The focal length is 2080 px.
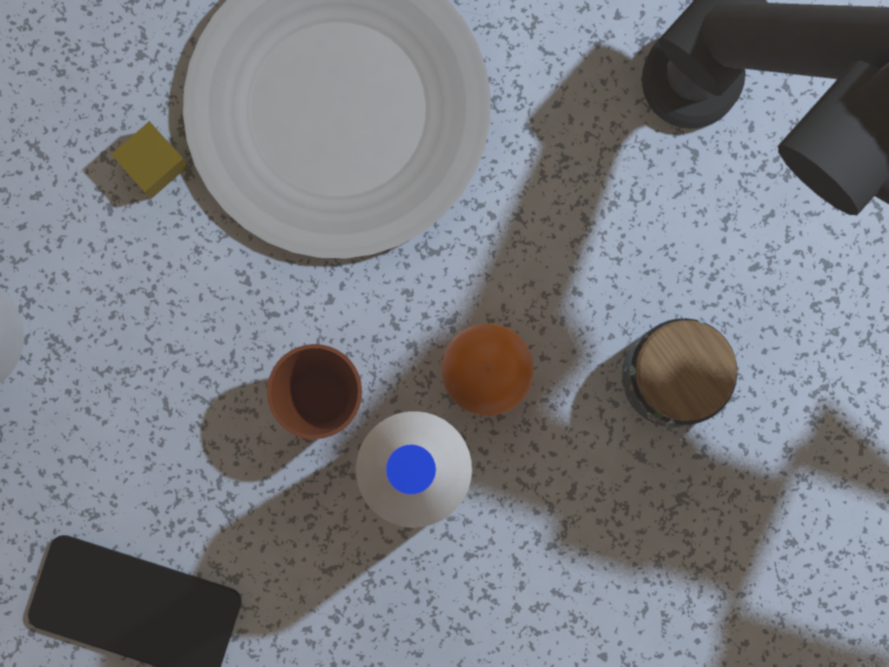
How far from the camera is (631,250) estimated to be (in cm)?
156.0

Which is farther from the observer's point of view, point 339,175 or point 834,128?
point 339,175

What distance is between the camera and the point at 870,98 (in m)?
1.089

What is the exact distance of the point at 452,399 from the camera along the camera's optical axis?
1.516m

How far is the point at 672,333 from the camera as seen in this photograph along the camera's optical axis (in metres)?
1.458

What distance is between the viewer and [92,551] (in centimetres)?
153.7

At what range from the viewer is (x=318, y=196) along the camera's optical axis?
1.557 meters

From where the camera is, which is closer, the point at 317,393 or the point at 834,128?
the point at 834,128

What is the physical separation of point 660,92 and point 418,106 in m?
0.181

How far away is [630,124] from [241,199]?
0.975 ft

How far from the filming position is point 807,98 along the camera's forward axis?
1.567 metres

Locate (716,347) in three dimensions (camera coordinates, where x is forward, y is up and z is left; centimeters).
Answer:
(145.8, -1.0, -19.1)

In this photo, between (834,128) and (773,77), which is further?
(773,77)

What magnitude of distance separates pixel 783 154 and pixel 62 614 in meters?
0.689

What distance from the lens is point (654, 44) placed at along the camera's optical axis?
5.047 ft

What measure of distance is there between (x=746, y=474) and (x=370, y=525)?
282 mm

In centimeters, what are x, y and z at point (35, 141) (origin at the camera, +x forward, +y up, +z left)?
(156.5, 14.4, 30.8)
